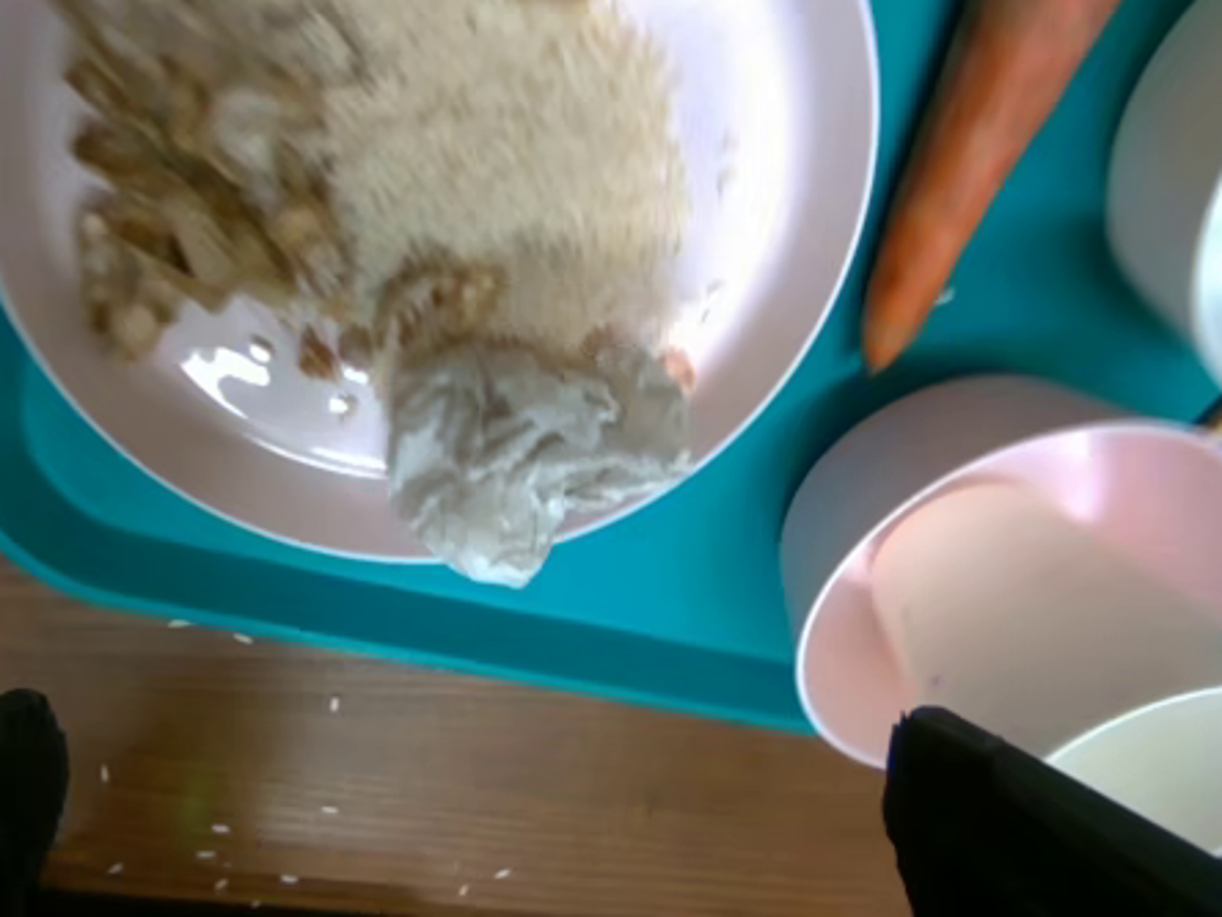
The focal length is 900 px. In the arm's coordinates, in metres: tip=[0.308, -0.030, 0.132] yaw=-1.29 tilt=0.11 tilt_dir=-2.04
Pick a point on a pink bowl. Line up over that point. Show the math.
Pink bowl: pixel (1140, 475)
Going straight down, the gripper lands at: (433, 297)
Offset right in the picture ≈ 0.183 m
Offset up in the picture ≈ -0.049 m
Picture right, in the arm's axes = (cos(yaw), sin(yaw)) = (cos(-1.29), sin(-1.29)) = (0.277, -0.961)
Picture up, in the arm's axes = (-sin(yaw), cos(yaw)) = (0.961, 0.277)
Move = offset right × picture right + offset up × picture up = 0.183 × (0.277, -0.961) + (-0.049) × (0.961, 0.277) = (0.004, -0.189) m
New position = tip + move = (0.308, -0.030) + (0.004, -0.189) = (0.312, -0.219) m
Distance to move = √(0.004² + (-0.189)²) = 0.189 m
Lined up before moving (within 0.02 m)? 0.189 ≥ 0.02, so no
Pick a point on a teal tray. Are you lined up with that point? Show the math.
Teal tray: pixel (650, 618)
Going straight down, the gripper lands at: (433, 297)
Offset right in the picture ≈ 0.067 m
Offset up in the picture ≈ -0.117 m
Picture right, in the arm's axes = (cos(yaw), sin(yaw)) = (cos(-1.29), sin(-1.29)) = (0.277, -0.961)
Picture up, in the arm's axes = (-sin(yaw), cos(yaw)) = (0.961, 0.277)
Move = offset right × picture right + offset up × picture up = 0.067 × (0.277, -0.961) + (-0.117) × (0.961, 0.277) = (-0.094, -0.097) m
New position = tip + move = (0.308, -0.030) + (-0.094, -0.097) = (0.214, -0.127) m
Distance to move = √((-0.094)² + (-0.097)²) = 0.135 m
Lined up (within 0.02 m)? 0.135 ≥ 0.02, so no
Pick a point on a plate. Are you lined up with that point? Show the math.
Plate: pixel (246, 433)
Going straight down, the gripper lands at: (433, 297)
Offset right in the picture ≈ -0.047 m
Offset up in the picture ≈ -0.041 m
Picture right, in the arm's axes = (cos(yaw), sin(yaw)) = (cos(-1.29), sin(-1.29)) = (0.277, -0.961)
Picture up, in the arm's axes = (-sin(yaw), cos(yaw)) = (0.961, 0.277)
Move = offset right × picture right + offset up × picture up = -0.047 × (0.277, -0.961) + (-0.041) × (0.961, 0.277) = (-0.052, 0.034) m
New position = tip + move = (0.308, -0.030) + (-0.052, 0.034) = (0.256, 0.004) m
Distance to move = √((-0.052)² + 0.034²) = 0.062 m
Lined up (within 0.02 m)? 0.062 ≥ 0.02, so no
